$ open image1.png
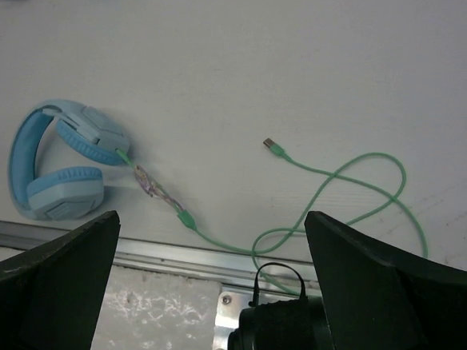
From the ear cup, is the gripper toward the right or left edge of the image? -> Right.
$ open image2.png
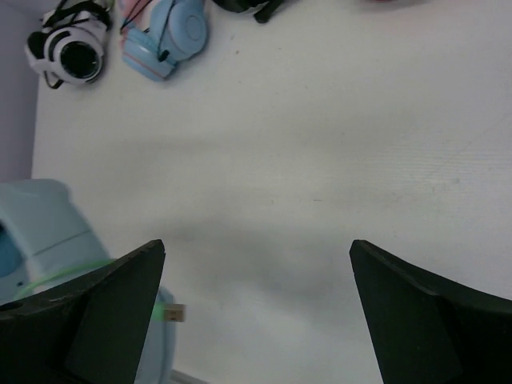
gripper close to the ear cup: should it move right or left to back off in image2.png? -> Right.
